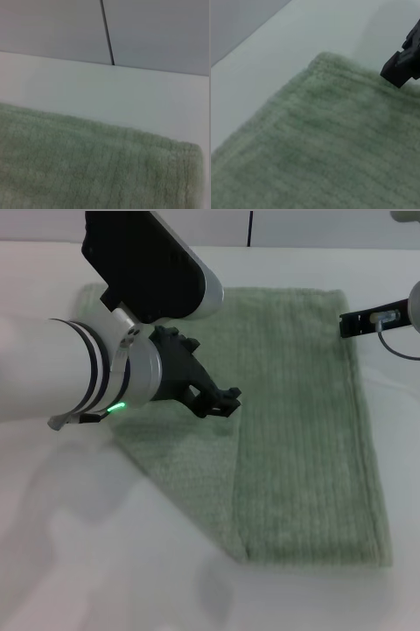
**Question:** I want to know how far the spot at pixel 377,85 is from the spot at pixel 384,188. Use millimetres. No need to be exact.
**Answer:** 96 millimeters

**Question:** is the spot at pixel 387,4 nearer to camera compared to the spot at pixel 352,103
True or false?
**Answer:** false

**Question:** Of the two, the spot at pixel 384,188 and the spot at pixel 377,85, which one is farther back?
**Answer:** the spot at pixel 377,85

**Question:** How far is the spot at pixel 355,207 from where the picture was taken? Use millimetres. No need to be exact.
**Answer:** 320 millimeters

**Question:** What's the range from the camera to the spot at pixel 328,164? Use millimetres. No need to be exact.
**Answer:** 347 millimeters

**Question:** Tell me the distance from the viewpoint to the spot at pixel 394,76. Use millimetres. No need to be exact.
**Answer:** 365 millimeters

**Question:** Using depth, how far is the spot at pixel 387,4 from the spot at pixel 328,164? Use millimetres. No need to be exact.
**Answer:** 197 millimeters

